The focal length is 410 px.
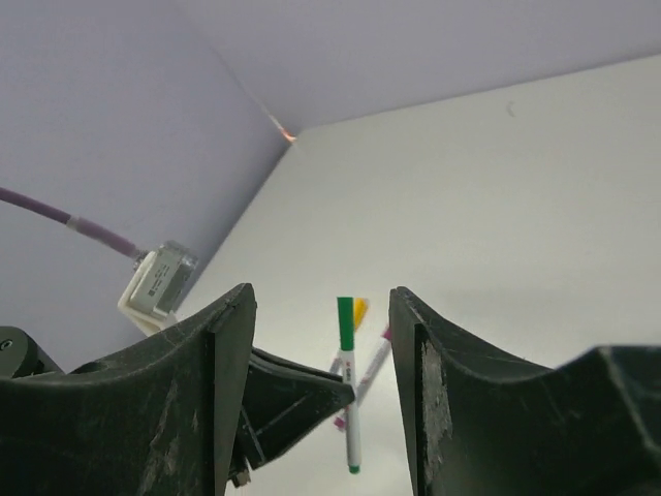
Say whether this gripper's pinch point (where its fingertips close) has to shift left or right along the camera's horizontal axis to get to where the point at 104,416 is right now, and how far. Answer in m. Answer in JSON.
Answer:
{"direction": "left", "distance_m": 0.029}

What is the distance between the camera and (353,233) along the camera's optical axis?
0.586 metres

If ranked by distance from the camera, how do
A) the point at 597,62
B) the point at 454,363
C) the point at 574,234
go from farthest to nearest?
the point at 597,62, the point at 574,234, the point at 454,363

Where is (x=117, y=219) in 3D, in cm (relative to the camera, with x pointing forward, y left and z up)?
(69.3, 38.0, 4.4)

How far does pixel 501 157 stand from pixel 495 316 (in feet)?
0.746

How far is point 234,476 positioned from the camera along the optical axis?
243mm

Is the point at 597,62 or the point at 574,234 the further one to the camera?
the point at 597,62

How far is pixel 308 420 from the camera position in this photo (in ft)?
0.943

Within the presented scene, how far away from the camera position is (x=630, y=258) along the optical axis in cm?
35.3

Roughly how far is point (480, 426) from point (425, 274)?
0.421m

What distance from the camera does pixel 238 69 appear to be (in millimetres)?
832

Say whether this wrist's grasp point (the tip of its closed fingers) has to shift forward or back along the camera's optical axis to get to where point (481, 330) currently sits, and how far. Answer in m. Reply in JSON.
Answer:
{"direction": "forward", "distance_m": 0.239}

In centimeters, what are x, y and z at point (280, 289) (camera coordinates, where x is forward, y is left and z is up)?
(59.8, 8.5, -6.6)

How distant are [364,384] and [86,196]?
0.547 meters

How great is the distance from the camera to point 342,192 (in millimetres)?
666

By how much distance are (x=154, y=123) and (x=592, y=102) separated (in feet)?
2.262

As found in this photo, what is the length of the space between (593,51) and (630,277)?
32.8cm

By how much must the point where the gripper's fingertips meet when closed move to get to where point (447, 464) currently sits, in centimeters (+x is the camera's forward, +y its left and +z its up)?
(-7.6, -2.3, -2.3)

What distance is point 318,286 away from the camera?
21.88 inches

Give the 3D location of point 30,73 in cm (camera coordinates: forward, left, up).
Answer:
(59.6, 45.7, 25.4)

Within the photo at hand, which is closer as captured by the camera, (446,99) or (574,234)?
(574,234)

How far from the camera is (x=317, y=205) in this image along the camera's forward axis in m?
0.684

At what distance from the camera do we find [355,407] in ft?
1.039

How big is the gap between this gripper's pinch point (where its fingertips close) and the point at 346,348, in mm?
165

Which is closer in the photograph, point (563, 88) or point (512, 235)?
point (512, 235)

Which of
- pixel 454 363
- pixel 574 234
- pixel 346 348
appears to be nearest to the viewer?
pixel 454 363

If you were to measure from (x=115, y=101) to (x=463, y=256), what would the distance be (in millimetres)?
622
